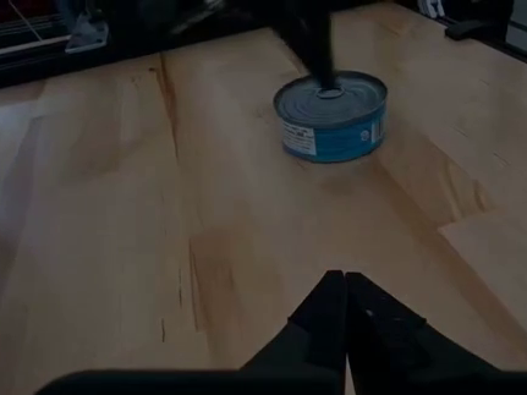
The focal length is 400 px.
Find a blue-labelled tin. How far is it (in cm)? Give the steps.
Location: (331, 118)
Edge pixels: (283, 124), (385, 109)
Size in the image = √((385 - 283)² + (124 - 109)²) = 103 px
True size ≈ 7.3 cm
Distance = focal length · true size / size in the image = 400 · 7.3 / 103 = 28.3 cm
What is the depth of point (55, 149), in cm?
34.8
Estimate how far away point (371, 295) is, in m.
0.09
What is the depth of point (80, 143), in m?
0.35
